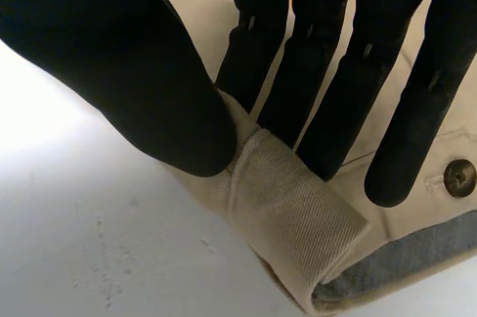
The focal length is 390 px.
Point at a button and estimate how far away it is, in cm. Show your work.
Position in the image: (459, 176)
Opposite edges: (459, 159), (459, 197)
Size in pixels = 197 − 159 = 38 px
True size ≈ 2.0 cm
Depth = focal length × true size ÷ size in pixels = 390 × 2.0 ÷ 38 = 20.5 cm
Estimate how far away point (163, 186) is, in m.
0.155
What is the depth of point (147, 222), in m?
0.152
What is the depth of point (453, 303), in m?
0.188
